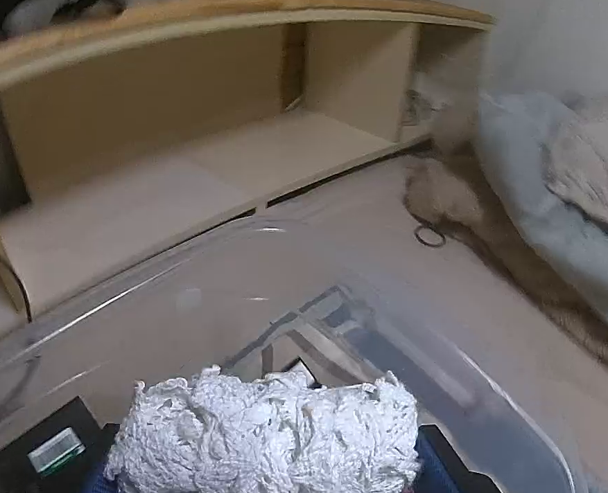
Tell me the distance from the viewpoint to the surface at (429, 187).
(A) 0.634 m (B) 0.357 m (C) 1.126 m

(A) 0.634 m

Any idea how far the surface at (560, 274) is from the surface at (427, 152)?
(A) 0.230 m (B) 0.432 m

(B) 0.432 m

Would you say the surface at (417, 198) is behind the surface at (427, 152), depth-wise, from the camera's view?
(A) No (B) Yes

(A) No

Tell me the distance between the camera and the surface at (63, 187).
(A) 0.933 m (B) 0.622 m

(B) 0.622 m

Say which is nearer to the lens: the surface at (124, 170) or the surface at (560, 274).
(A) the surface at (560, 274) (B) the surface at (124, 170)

(A) the surface at (560, 274)

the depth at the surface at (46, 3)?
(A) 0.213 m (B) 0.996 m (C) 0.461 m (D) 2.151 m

(C) 0.461 m

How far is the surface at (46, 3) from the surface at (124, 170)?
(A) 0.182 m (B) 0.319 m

(B) 0.319 m

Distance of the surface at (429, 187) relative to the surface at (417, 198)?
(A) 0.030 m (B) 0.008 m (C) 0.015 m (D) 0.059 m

(A) 0.030 m

